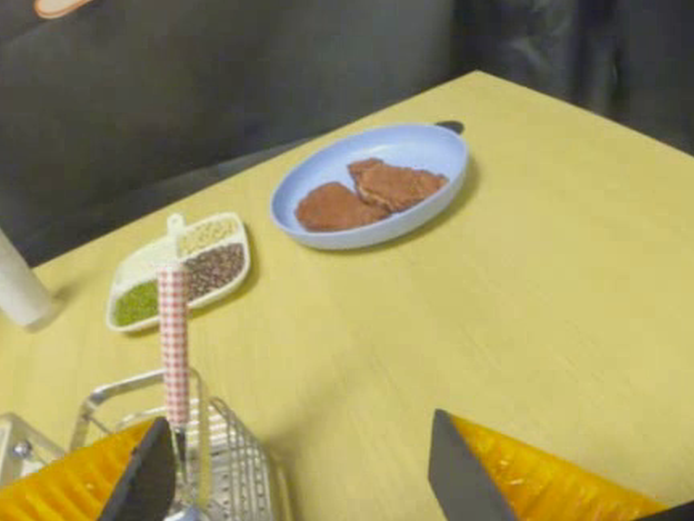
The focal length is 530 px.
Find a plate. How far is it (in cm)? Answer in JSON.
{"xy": [428, 148], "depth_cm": 53.3}
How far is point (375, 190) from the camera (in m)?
0.498
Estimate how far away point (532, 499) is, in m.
0.093
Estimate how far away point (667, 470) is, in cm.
19.0
